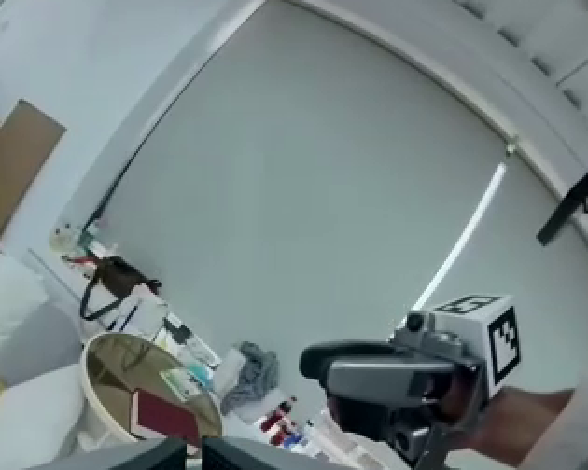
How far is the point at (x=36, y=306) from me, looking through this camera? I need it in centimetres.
It's 70.1 centimetres away.
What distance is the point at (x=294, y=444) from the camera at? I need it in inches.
The camera is 47.0 inches from the point at (x=294, y=444).
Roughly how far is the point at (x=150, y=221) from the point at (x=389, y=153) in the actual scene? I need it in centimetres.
Around 135.8 centimetres.
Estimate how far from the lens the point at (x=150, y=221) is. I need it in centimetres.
It's roughly 146.6 centimetres from the lens.
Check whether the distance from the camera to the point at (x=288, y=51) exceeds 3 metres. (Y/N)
N
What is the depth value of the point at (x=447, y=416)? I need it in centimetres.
21.1 centimetres or so.
